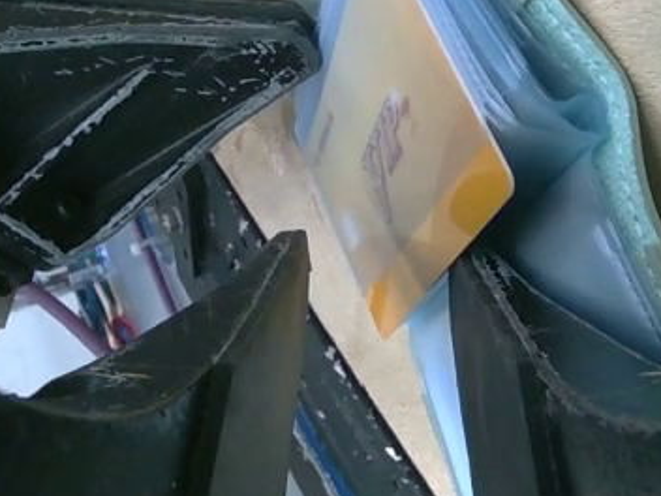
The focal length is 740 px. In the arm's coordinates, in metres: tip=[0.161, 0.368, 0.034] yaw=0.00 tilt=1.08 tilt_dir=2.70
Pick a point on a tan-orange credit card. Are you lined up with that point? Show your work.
Tan-orange credit card: at (410, 170)
Where the gripper would land, going straight down: (396, 239)
Offset right in the picture ≈ 0.006 m
Offset up in the picture ≈ 0.020 m
Picture right, in the arm's axes = (cos(yaw), sin(yaw)) = (cos(0.00), sin(0.00)) = (1.000, 0.000)
Picture up, in the arm's axes = (-sin(yaw), cos(yaw)) = (0.000, 1.000)
Move = offset right · picture right + offset up · picture up = 0.006 · (1.000, 0.000) + 0.020 · (0.000, 1.000) = (0.006, 0.020) m
Goal = tip + move = (0.161, 0.368) + (0.006, 0.020) = (0.167, 0.388) m
Distance to move = √(0.006² + 0.020²) = 0.021 m
Lined up (within 0.02 m)? 0.021 ≥ 0.02, so no
